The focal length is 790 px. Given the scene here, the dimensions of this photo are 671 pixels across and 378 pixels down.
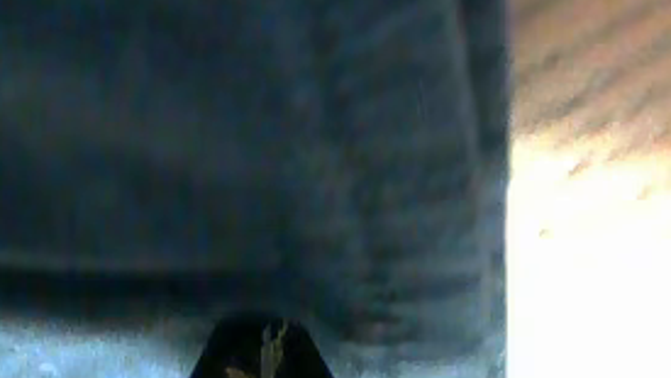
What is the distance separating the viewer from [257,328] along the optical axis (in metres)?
0.092

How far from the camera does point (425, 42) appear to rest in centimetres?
7.8

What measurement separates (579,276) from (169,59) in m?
0.053

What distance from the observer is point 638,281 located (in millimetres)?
96

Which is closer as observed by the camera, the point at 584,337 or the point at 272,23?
the point at 272,23

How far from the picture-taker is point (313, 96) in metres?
0.081

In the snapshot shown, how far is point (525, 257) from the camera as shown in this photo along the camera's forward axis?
0.307ft

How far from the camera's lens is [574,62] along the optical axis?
81mm

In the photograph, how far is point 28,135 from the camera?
8.1cm

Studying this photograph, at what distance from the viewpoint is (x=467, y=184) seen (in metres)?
0.088

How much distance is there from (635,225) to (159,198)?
5.2 centimetres

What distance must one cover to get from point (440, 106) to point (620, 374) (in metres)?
0.045

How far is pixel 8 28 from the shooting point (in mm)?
75

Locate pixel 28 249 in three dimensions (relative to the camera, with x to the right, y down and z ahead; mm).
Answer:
(-35, 7, 89)

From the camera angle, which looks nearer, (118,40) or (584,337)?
(118,40)

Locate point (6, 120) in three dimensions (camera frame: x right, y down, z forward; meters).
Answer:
(-0.035, -0.007, 0.080)

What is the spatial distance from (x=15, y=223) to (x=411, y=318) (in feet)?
0.154

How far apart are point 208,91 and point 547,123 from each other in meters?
0.035

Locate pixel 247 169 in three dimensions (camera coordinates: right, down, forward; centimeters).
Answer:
(-1.0, -0.2, 8.6)
